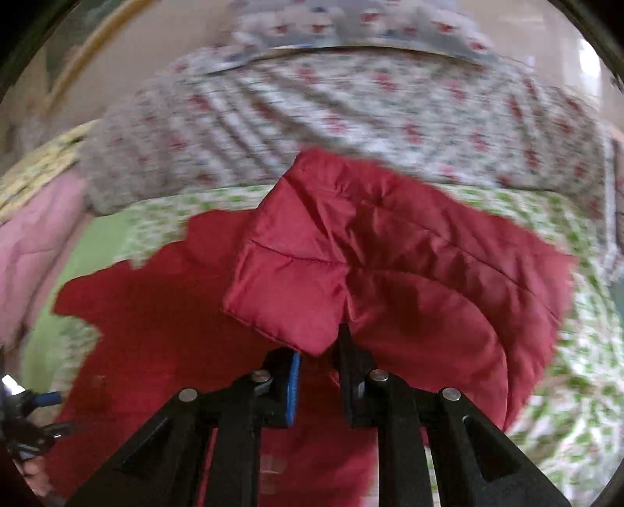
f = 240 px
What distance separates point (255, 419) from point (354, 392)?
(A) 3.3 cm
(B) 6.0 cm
(A) 3.3 cm
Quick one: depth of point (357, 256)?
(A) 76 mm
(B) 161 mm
(B) 161 mm
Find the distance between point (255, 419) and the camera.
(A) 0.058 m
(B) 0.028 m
(A) 0.058 m
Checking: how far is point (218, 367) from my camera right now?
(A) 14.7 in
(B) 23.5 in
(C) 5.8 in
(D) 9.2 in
(D) 9.2 in
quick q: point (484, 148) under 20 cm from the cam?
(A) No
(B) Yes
(A) No
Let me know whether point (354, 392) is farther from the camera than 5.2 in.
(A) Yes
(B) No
(B) No
